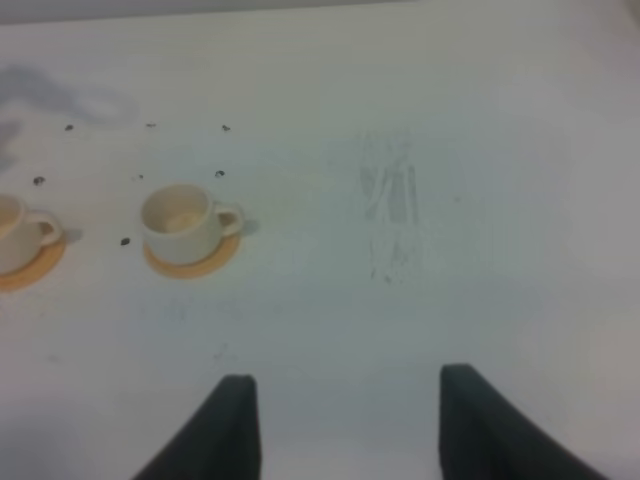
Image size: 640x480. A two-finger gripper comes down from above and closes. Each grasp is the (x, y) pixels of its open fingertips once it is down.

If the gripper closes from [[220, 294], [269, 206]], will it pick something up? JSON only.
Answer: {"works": false, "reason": "slips"}

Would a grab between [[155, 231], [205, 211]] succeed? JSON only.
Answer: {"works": false, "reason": "too_narrow"}

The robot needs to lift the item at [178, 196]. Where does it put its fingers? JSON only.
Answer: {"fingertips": [[168, 277], [222, 201]]}

